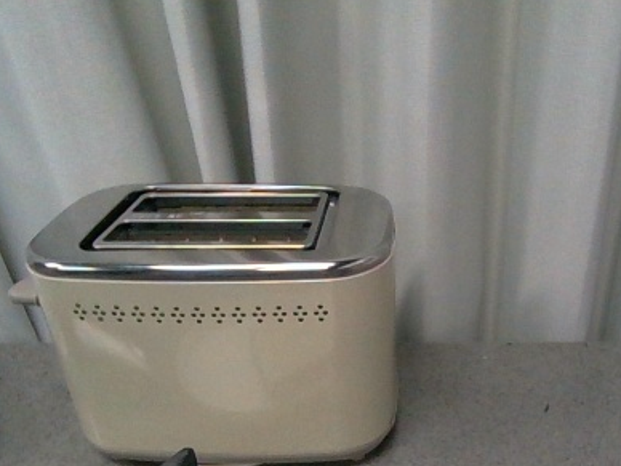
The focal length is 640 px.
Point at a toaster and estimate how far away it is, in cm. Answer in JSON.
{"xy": [220, 314], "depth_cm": 41.8}
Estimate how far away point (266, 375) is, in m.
0.444
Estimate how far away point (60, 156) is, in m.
0.566
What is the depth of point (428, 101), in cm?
55.1
